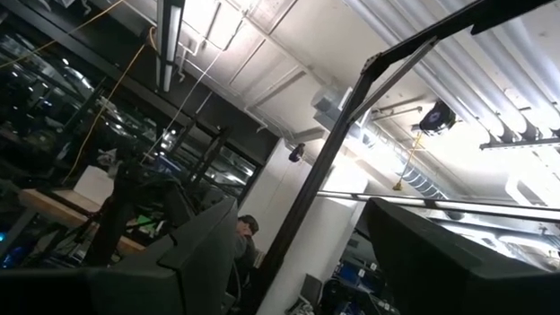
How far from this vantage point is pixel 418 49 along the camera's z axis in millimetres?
733

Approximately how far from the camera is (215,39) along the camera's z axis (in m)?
4.031

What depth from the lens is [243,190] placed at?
5497 mm

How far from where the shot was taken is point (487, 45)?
1.583 metres

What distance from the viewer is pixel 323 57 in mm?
3212

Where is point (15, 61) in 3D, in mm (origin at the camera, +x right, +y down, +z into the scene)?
(-4008, -1456, 4379)

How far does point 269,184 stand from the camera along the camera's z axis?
18.139 feet

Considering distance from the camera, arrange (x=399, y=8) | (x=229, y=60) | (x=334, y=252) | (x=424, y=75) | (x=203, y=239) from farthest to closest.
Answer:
1. (x=334, y=252)
2. (x=229, y=60)
3. (x=424, y=75)
4. (x=399, y=8)
5. (x=203, y=239)

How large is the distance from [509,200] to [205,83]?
16.386 feet

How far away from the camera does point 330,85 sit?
3.521 m

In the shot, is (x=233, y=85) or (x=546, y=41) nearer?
(x=546, y=41)

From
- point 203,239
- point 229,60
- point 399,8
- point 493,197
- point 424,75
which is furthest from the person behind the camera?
point 229,60

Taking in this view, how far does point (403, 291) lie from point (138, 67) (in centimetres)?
580.5

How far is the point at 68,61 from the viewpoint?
464.3 cm

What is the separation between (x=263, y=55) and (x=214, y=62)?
1200mm

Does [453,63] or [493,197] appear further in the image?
[493,197]

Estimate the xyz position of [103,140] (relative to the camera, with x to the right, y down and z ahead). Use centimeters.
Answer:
(-288.4, -27.9, 472.5)

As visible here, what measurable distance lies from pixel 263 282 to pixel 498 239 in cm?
392.2

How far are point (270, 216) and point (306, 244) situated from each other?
1060mm

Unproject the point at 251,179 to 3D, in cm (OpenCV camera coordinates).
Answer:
(-53.9, 41.3, 557.7)

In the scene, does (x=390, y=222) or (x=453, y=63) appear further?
(x=453, y=63)

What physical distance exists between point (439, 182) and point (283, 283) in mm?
3911

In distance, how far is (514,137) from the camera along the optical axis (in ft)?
7.048
